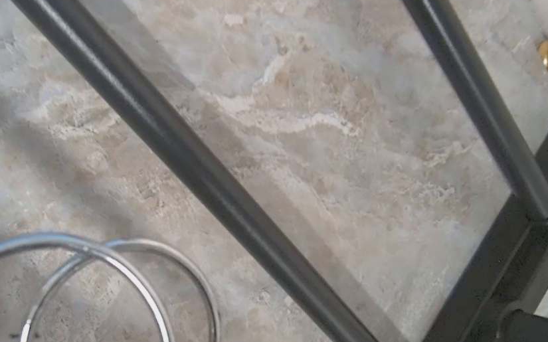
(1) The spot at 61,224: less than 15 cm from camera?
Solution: no
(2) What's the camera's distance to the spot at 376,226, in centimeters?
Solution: 28.9 cm
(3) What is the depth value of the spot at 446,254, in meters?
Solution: 0.321 m
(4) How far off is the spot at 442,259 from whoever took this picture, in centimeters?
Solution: 31.9 cm
